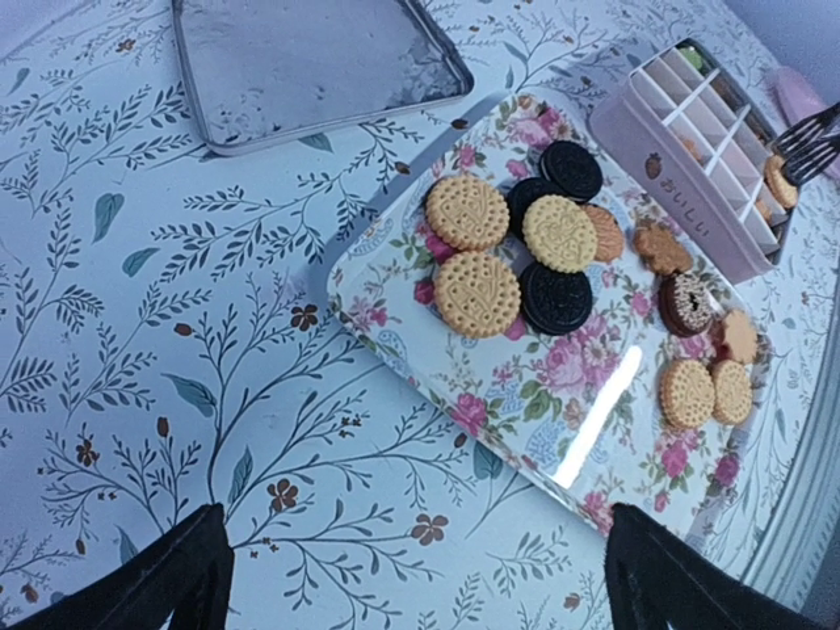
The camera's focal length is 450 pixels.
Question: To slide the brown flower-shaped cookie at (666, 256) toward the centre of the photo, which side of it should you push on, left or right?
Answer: right

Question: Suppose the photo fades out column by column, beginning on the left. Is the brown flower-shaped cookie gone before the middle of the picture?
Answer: no

